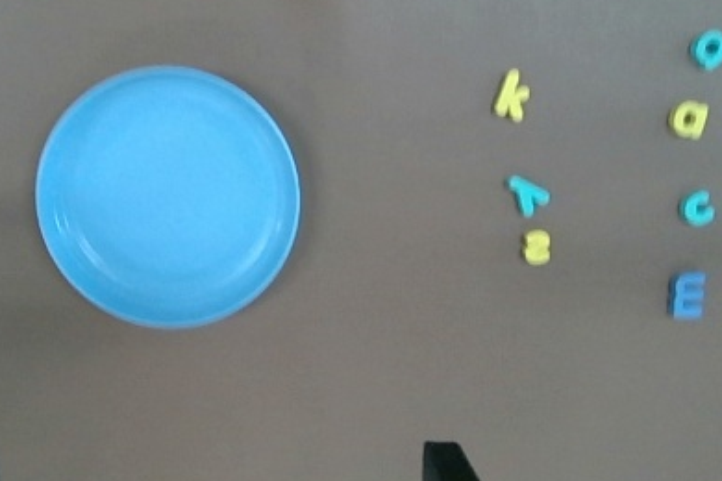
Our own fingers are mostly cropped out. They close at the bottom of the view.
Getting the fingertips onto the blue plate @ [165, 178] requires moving 6.3 cm to the left, 3.5 cm up and 39.5 cm forward.
